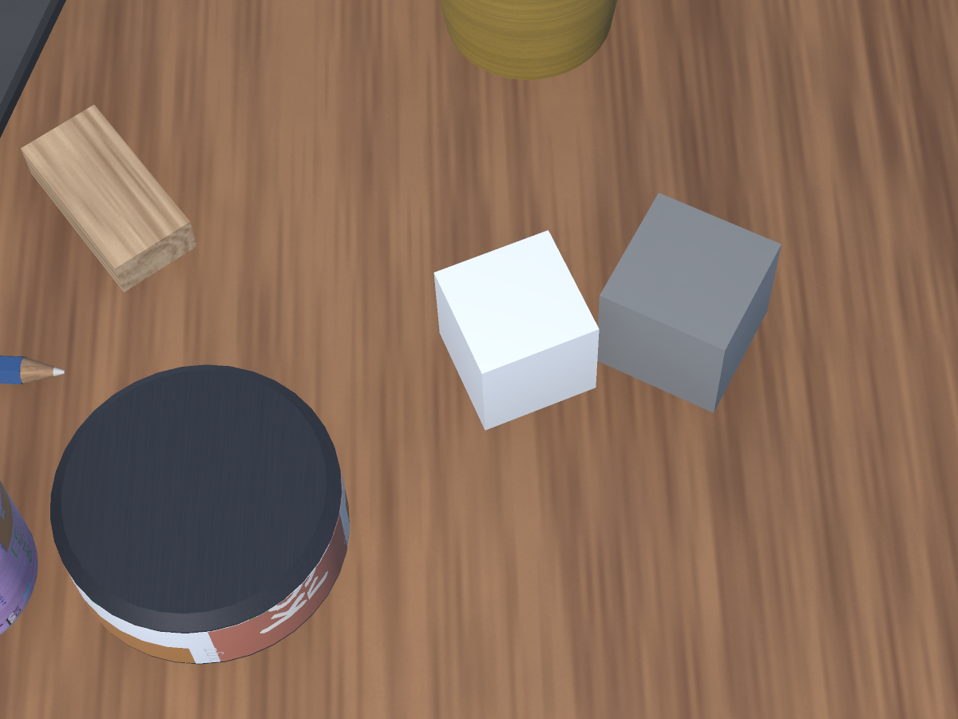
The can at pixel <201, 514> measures 8.4cm across.
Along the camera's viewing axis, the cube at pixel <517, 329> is 57.0cm out.
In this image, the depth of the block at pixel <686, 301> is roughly 56.9cm.
